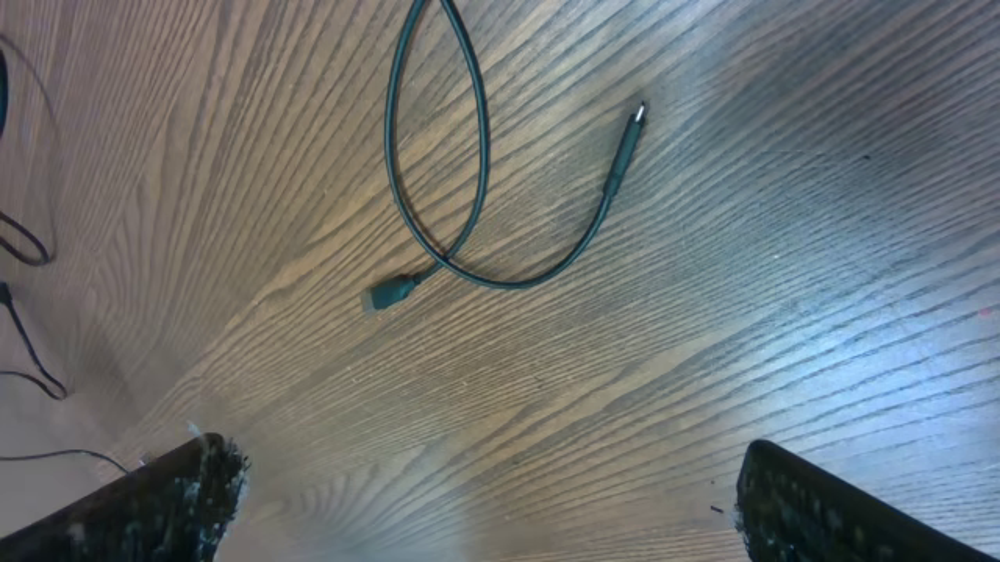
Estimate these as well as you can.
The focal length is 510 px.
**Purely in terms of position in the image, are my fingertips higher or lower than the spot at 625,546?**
Higher.

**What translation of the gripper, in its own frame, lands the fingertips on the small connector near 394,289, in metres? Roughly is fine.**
0.06 left, 0.06 down, 0.21 forward

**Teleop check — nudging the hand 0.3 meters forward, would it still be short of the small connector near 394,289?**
No.

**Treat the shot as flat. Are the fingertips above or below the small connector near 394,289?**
Below.

